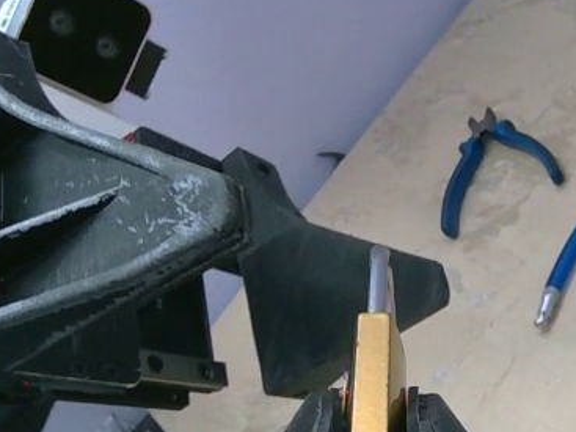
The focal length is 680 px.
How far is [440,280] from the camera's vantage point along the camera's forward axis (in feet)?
0.633

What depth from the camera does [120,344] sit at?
19.9 cm

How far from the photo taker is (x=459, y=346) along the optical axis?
0.501m

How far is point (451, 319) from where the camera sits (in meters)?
0.527

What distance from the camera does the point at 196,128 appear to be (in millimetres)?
774

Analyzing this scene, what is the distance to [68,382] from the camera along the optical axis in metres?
0.188

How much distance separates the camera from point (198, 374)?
0.227m

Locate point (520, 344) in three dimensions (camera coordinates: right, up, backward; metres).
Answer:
(0.165, -0.091, -0.462)

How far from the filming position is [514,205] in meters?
0.564

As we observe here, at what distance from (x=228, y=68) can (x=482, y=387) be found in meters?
0.469

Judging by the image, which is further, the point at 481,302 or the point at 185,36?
the point at 185,36

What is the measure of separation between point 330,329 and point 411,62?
0.734 metres

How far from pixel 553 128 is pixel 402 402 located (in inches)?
20.77

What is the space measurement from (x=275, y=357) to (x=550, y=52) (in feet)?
1.871

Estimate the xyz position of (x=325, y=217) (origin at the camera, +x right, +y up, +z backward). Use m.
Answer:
(0.044, -0.002, -0.764)

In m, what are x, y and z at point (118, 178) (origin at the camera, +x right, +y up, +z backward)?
(-0.037, 0.008, -0.159)

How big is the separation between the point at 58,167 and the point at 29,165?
0.013 meters

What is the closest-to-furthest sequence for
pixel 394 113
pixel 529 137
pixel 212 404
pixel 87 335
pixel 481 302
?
pixel 87 335
pixel 481 302
pixel 529 137
pixel 212 404
pixel 394 113

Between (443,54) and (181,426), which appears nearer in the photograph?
(181,426)

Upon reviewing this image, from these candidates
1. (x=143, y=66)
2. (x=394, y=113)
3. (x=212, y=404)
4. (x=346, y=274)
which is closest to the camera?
(x=346, y=274)

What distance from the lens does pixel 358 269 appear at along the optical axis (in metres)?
0.209

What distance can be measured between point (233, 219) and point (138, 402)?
0.337 feet

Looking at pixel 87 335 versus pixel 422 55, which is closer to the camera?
pixel 87 335
